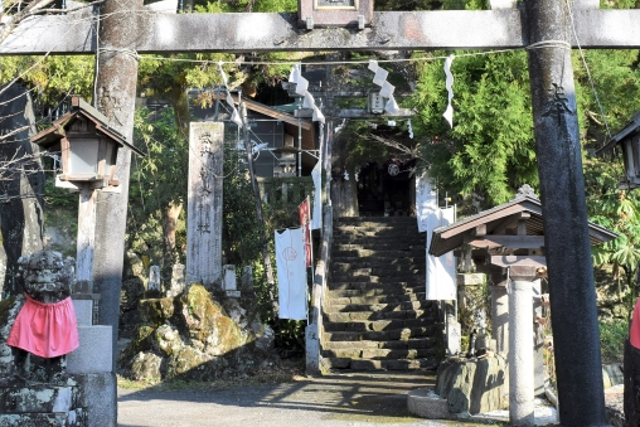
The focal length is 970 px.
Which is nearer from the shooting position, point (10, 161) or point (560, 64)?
point (10, 161)

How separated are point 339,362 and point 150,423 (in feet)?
22.0

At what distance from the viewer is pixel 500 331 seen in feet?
49.3

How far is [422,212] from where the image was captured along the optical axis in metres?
20.4

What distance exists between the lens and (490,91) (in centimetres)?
1783

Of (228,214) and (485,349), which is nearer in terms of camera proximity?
(485,349)

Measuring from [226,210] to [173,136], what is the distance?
3.75 metres

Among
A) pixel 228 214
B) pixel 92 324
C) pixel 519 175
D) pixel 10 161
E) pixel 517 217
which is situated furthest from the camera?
pixel 228 214

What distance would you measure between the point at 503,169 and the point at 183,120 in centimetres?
834

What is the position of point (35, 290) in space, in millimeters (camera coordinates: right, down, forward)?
(-1883, 506, 6532)

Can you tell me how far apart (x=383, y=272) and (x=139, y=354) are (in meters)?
6.70

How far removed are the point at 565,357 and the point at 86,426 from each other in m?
4.28

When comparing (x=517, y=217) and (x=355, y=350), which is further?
(x=355, y=350)

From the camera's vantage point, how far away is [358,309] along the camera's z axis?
71.6 ft

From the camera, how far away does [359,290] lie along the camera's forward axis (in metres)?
22.7

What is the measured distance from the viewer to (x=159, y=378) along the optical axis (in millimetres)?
19228

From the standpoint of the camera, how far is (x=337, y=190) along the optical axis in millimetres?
29039

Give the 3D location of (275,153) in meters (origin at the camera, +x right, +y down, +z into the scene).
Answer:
(-1.31, -1.79, 28.52)

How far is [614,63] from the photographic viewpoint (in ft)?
58.0

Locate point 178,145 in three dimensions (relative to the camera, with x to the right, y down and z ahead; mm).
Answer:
(-3619, -1746, 24815)

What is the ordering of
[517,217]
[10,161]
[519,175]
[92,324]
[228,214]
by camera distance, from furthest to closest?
[228,214] → [519,175] → [517,217] → [92,324] → [10,161]

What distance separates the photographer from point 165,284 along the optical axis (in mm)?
23614

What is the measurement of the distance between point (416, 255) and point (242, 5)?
7928 millimetres
